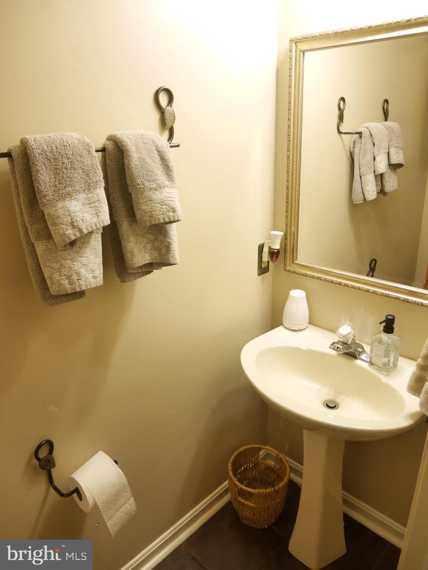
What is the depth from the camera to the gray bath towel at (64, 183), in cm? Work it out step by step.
Opposite edges: (54, 133), (84, 235)
Real span across the view ≈ 20.9 cm
Span in pixels = √((84 - 54)² + (235 - 133)²) = 106 px
Focal length ≈ 400 px
Depth = focal length × real span / span in pixels = 400 × 20.9 / 106 = 78.9 cm
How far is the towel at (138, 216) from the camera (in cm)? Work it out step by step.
Opposite edges: (136, 131), (151, 273)
Real span across the view ≈ 34.8 cm
Span in pixels = √((151 - 136)² + (273 - 131)²) = 143 px
Depth = focal length × real span / span in pixels = 400 × 34.8 / 143 = 97.3 cm
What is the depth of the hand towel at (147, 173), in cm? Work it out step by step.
Opposite edges: (134, 131), (151, 225)
Real span across the view ≈ 22.1 cm
Span in pixels = √((151 - 134)² + (225 - 131)²) = 96 px
Depth = focal length × real span / span in pixels = 400 × 22.1 / 96 = 92.1 cm
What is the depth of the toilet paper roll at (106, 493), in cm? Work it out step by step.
Opposite edges: (78, 468), (129, 519)
Real span across the view ≈ 19.4 cm
Span in pixels = √((129 - 78)² + (519 - 468)²) = 72 px
Depth = focal length × real span / span in pixels = 400 × 19.4 / 72 = 107.8 cm
